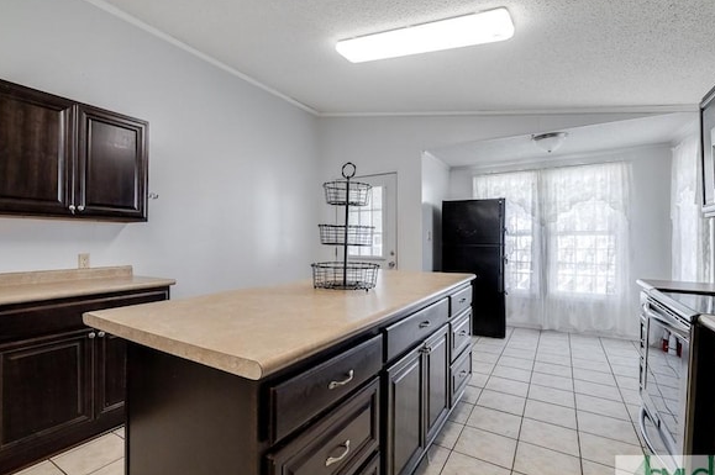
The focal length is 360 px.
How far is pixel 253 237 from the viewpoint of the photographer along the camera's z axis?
371 cm

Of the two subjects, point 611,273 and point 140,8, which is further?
point 611,273

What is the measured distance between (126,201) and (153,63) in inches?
46.9

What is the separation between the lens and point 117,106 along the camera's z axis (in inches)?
102

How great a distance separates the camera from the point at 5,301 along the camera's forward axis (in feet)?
5.48

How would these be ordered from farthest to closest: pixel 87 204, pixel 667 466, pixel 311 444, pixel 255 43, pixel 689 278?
1. pixel 689 278
2. pixel 255 43
3. pixel 87 204
4. pixel 667 466
5. pixel 311 444

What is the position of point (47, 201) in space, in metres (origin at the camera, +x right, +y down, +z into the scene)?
(-1.78, -0.20, 2.02)

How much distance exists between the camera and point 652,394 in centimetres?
207

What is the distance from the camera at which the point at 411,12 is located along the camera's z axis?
222 centimetres

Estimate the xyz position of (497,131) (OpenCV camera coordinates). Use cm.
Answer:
(147, -112, 387)

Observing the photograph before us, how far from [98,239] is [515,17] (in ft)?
10.0

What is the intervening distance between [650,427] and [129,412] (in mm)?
2639

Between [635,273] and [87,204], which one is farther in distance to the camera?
[635,273]

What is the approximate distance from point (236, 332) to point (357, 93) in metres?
3.22

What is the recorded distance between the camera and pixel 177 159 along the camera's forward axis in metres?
2.98

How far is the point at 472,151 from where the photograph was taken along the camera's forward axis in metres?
4.45

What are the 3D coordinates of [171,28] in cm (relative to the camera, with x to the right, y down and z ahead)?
(-142, -159, 273)

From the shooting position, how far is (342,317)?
1255mm

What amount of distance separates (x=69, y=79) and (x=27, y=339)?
1.68 meters

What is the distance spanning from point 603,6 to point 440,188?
3.09 meters

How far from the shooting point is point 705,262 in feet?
11.2

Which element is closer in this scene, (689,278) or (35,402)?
(35,402)

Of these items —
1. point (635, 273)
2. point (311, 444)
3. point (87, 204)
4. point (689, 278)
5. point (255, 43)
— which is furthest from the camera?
point (635, 273)
